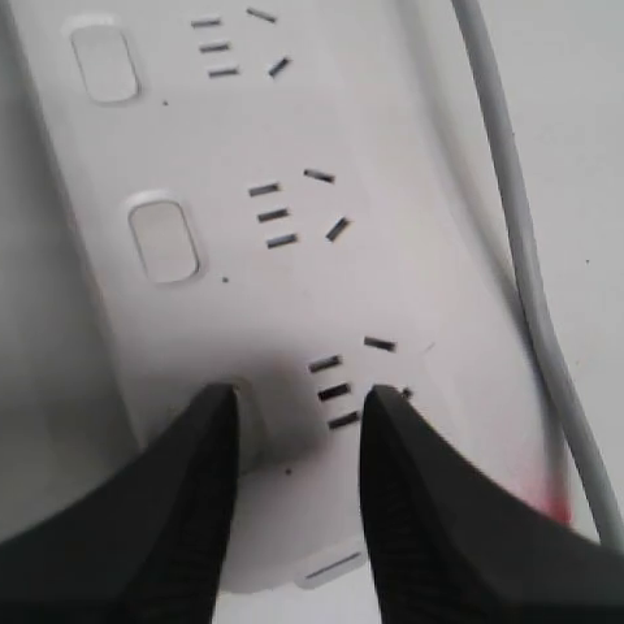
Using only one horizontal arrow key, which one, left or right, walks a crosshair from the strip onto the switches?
Left
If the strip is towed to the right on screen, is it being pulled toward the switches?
No
